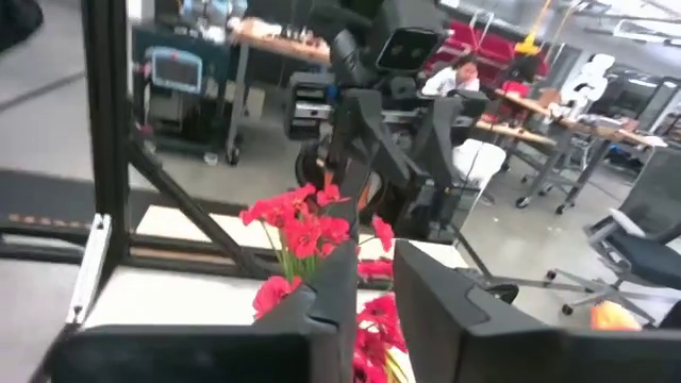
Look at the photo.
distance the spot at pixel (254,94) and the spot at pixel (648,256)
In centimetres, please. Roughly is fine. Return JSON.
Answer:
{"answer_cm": 305}
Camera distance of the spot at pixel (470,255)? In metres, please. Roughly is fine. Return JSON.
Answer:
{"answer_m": 2.54}
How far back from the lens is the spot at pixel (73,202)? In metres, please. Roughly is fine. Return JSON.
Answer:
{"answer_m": 1.87}
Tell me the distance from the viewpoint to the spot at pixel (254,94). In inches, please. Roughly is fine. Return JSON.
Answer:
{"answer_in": 121}
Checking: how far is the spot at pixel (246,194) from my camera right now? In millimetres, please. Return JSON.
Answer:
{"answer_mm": 2427}
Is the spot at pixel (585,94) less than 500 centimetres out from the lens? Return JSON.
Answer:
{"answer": true}
